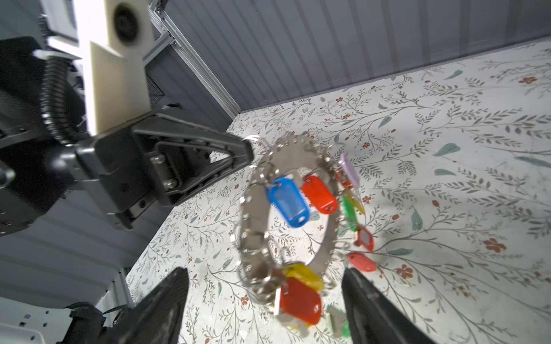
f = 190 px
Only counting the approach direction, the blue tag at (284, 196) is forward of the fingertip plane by 56 millimetres.
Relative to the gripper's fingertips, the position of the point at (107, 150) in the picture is higher.
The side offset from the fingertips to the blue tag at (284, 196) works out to 15 millimetres right.
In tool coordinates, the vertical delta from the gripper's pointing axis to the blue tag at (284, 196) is 6 millimetres up.
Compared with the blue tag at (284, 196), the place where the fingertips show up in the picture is lower.
